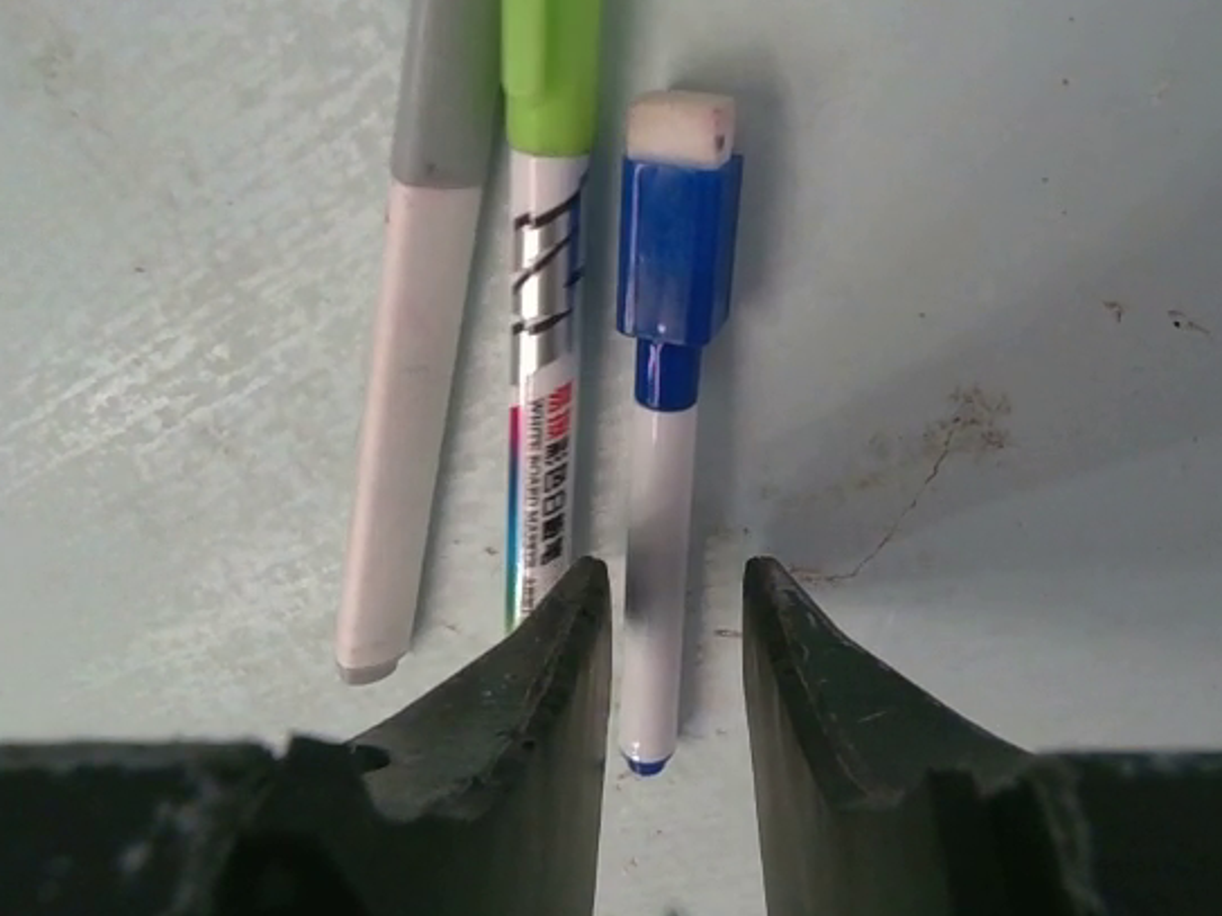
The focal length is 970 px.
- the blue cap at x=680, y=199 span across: 1.4 cm.
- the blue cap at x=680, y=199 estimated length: 3.2 cm.
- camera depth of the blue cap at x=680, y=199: 11.6 cm.
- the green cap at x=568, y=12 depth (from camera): 11.3 cm.
